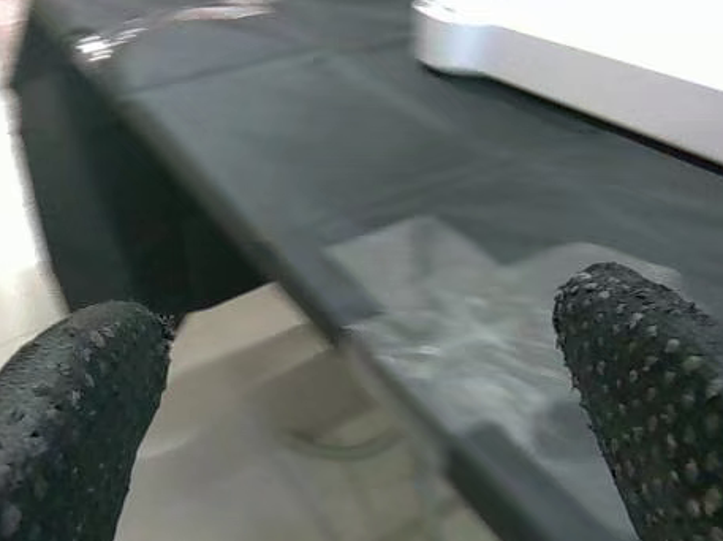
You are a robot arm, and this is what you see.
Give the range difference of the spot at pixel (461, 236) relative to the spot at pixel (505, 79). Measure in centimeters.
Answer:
-15 centimetres
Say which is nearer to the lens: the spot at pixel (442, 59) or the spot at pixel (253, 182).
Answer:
the spot at pixel (253, 182)
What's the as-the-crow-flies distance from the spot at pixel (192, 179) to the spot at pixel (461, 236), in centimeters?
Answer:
14 centimetres
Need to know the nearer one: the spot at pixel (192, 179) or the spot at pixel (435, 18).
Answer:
the spot at pixel (192, 179)
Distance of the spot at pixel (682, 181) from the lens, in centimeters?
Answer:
29 centimetres
